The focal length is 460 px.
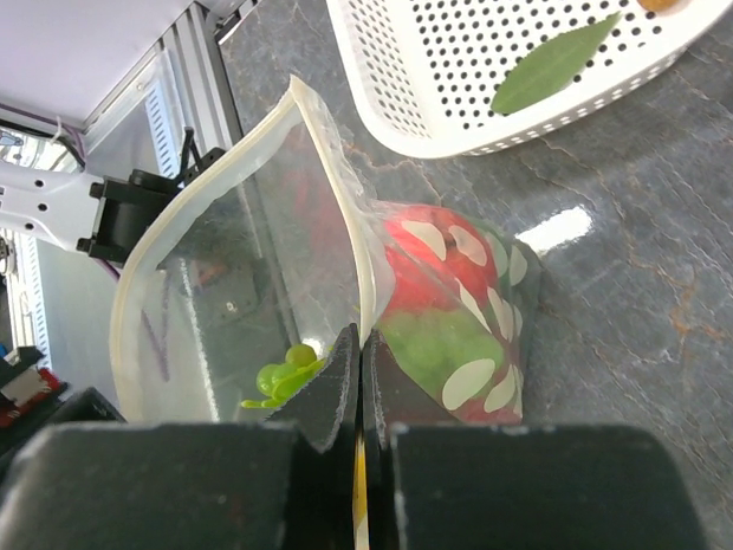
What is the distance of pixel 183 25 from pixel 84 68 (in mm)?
159

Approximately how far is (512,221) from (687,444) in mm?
183

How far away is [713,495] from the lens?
273 mm

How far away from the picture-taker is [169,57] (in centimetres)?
60.7

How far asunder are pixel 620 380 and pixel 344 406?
282 mm

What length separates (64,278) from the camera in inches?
27.83

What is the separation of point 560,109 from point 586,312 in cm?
14.2

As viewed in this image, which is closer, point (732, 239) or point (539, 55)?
point (732, 239)

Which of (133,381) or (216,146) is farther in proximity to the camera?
(216,146)

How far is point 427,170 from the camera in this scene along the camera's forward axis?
1.288 feet

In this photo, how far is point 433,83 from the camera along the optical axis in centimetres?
38.9

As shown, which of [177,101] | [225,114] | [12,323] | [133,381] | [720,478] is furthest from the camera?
[12,323]

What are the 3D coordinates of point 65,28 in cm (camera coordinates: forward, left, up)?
(57.2, 37.4, 30.6)

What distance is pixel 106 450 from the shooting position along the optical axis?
33 millimetres

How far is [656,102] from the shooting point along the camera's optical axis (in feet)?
1.00

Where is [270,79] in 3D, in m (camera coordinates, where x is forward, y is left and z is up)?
(0.504, 0.105, 0.213)

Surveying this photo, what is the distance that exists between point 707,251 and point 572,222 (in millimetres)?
82

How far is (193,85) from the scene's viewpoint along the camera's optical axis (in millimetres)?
575

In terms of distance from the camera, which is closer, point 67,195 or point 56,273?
point 67,195

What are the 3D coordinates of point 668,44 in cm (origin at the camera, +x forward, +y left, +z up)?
(22.8, -15.1, 11.5)

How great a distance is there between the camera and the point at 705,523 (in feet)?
0.90

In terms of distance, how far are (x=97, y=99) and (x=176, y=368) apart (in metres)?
0.65

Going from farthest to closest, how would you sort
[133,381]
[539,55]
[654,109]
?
1. [539,55]
2. [654,109]
3. [133,381]
